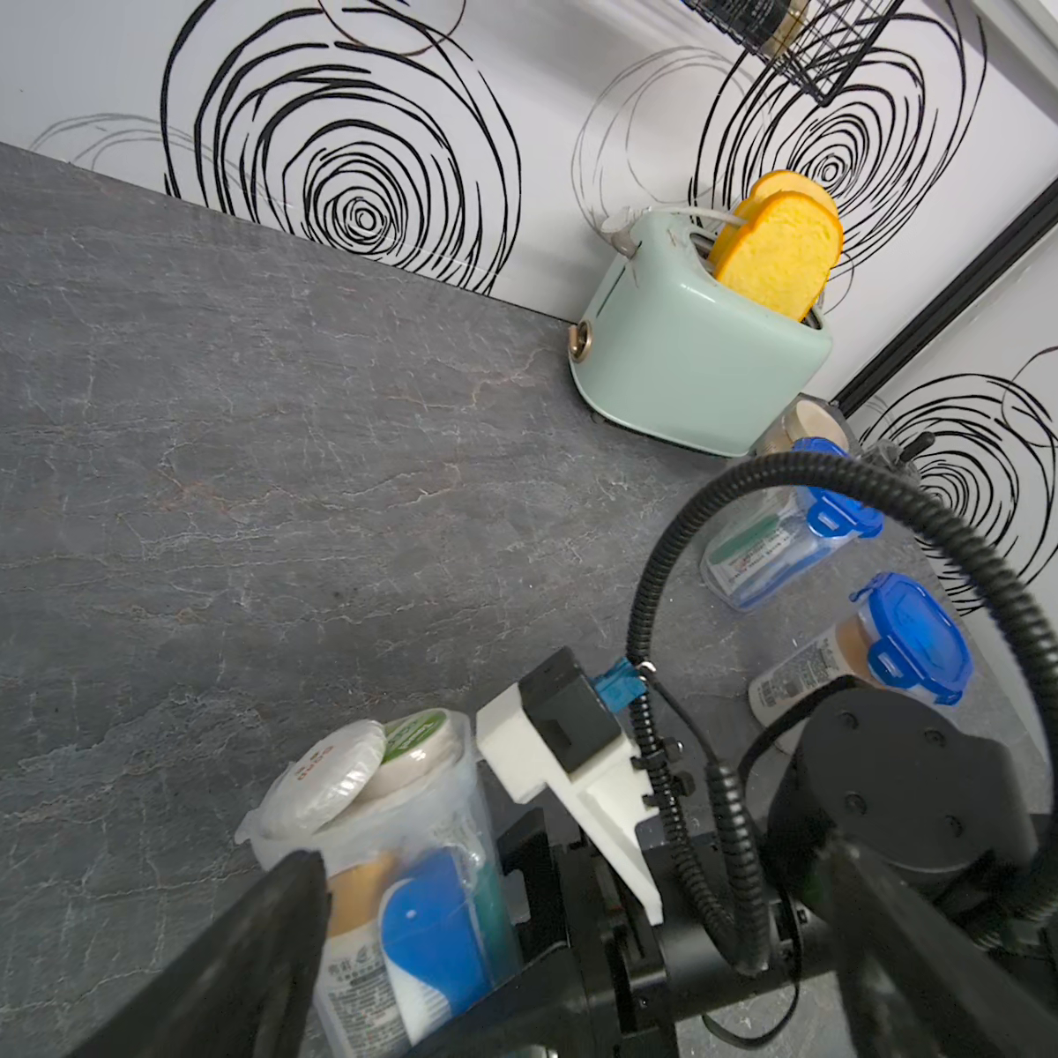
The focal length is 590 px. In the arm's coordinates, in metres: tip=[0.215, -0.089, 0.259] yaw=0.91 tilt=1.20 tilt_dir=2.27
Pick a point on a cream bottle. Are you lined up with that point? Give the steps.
Cream bottle: pixel (361, 972)
Where the gripper would land, going straight down: (309, 982)
Gap right in the picture ≈ -0.002 m
Gap up in the picture ≈ -0.004 m
Picture right, in the arm's axes = (cos(yaw), sin(yaw)) = (cos(0.91), sin(0.91)) = (0.614, 0.790)
Picture up, in the arm's axes = (-sin(yaw), cos(yaw)) = (-0.790, 0.614)
Move = gap right · picture right + gap up · picture up = -0.002 · (0.614, 0.790) + (-0.004) · (-0.790, 0.614) = (0.002, -0.004) m
Goal = tip + move = (0.215, -0.089) + (0.002, -0.004) = (0.217, -0.093) m
Length of the move = √(0.002² + (-0.004)²) = 0.004 m
Lined up (within 0.02 m)? 0.004 < 0.02, so yes
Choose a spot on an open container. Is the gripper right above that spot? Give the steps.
Open container: pixel (455, 806)
Where the gripper would land, going straight down: (309, 982)
Gap right in the picture ≈ 0.015 m
Gap up in the picture ≈ 0.039 m
Picture right, in the arm's axes = (cos(yaw), sin(yaw)) = (cos(0.91), sin(0.91)) = (0.614, 0.790)
Picture up, in the arm's axes = (-sin(yaw), cos(yaw)) = (-0.790, 0.614)
Move = gap right · picture right + gap up · picture up = 0.015 · (0.614, 0.790) + 0.039 · (-0.790, 0.614) = (-0.022, 0.036) m
Goal = tip + move = (0.215, -0.089) + (-0.022, 0.036) = (0.193, -0.053) m
Length of the move = √((-0.022)² + 0.036²) = 0.042 m
Lined up (within 0.02 m)? 0.042 ≥ 0.02, so no
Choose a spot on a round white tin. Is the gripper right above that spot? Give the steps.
Round white tin: pixel (326, 779)
Where the gripper would land, going straight down: (309, 982)
Gap right in the picture ≈ -0.029 m, ignoring height (the point only appears right of the landing spot because of the viewpoint)
Gap up in the picture ≈ 0.041 m
Picture right, in the arm's axes = (cos(yaw), sin(yaw)) = (cos(0.91), sin(0.91)) = (0.614, 0.790)
Picture up, in the arm's axes = (-sin(yaw), cos(yaw)) = (-0.790, 0.614)
Move = gap right · picture right + gap up · picture up = -0.029 · (0.614, 0.790) + 0.041 · (-0.790, 0.614) = (-0.050, 0.002) m
Goal = tip + move = (0.215, -0.089) + (-0.050, 0.002) = (0.165, -0.087) m
Length of the move = √((-0.050)² + 0.002²) = 0.050 m
Lined up (within 0.02 m)? 0.050 ≥ 0.02, so no
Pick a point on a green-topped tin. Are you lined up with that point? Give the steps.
Green-topped tin: pixel (419, 733)
Where the gripper would land, going straight down: (309, 982)
Gap right in the picture ≈ -0.002 m
Gap up in the picture ≈ 0.059 m
Picture right, in the arm's axes = (cos(yaw), sin(yaw)) = (cos(0.91), sin(0.91)) = (0.614, 0.790)
Picture up, in the arm's axes = (-sin(yaw), cos(yaw)) = (-0.790, 0.614)
Move = gap right · picture right + gap up · picture up = -0.002 · (0.614, 0.790) + 0.059 · (-0.790, 0.614) = (-0.048, 0.035) m
Goal = tip + move = (0.215, -0.089) + (-0.048, 0.035) = (0.167, -0.054) m
Length of the move = √((-0.048)² + 0.035²) = 0.059 m
Lined up (within 0.02 m)? 0.059 ≥ 0.02, so no
